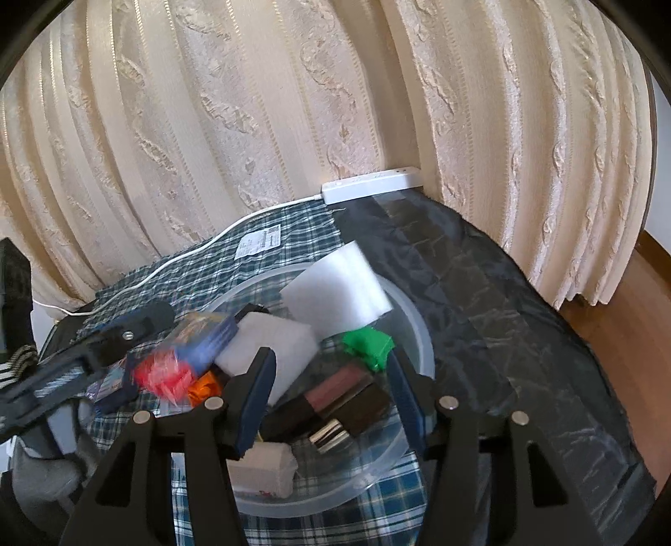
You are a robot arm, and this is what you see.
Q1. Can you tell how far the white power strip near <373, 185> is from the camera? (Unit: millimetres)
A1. The camera is separated from the white power strip near <373, 185> by 429 millimetres.

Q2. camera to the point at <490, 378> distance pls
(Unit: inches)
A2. In camera coordinates, the point at <490, 378> has a depth of 6 inches.

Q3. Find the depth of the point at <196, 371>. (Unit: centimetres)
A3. The point at <196, 371> sits 16 centimetres from the camera.

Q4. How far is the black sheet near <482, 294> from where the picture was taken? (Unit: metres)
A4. In camera coordinates, the black sheet near <482, 294> has a depth of 0.22 metres.

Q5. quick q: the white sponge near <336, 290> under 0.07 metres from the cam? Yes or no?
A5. No

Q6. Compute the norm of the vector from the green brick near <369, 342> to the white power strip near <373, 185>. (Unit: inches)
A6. The green brick near <369, 342> and the white power strip near <373, 185> are 13 inches apart.

